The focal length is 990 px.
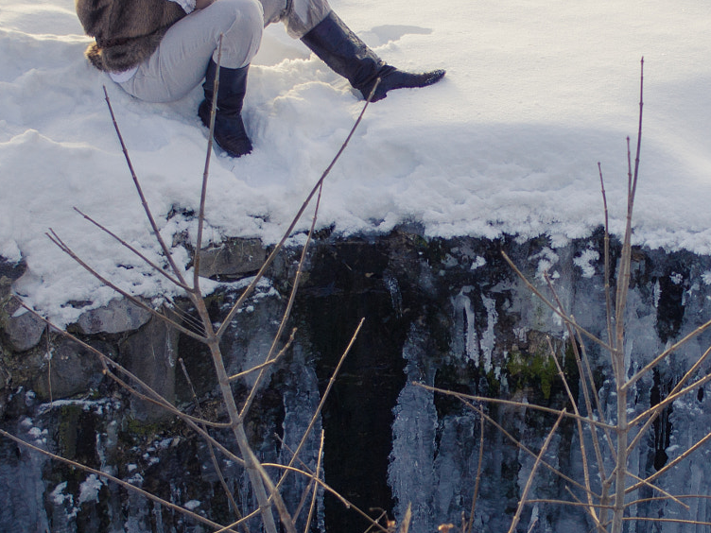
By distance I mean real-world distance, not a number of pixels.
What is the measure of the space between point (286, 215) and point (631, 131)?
4.55 feet

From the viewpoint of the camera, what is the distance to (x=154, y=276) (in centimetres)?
388

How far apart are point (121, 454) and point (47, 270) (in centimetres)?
75

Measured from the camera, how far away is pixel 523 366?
12.7 ft

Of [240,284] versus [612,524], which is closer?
[612,524]

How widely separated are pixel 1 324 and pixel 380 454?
1.48 m

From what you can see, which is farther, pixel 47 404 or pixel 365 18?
pixel 365 18

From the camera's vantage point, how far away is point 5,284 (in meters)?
3.90

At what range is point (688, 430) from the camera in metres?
3.62

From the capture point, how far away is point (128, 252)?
394 centimetres

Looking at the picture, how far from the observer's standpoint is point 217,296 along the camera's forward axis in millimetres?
3932

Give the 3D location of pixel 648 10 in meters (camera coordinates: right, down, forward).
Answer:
(1.46, -1.29, 4.86)

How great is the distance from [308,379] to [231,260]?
0.57 meters

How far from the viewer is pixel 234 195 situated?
4.00m

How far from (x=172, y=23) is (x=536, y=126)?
146 cm

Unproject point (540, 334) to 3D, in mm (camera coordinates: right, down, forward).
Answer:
(725, 264, 3826)

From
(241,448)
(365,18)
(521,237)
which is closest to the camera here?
(241,448)

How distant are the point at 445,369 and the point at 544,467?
57 centimetres

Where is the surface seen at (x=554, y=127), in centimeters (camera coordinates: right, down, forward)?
(80, -56, 395)

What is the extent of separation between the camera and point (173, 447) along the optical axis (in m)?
4.11

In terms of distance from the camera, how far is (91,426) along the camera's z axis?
13.2ft

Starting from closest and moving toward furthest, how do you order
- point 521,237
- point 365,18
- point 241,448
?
point 241,448 → point 521,237 → point 365,18
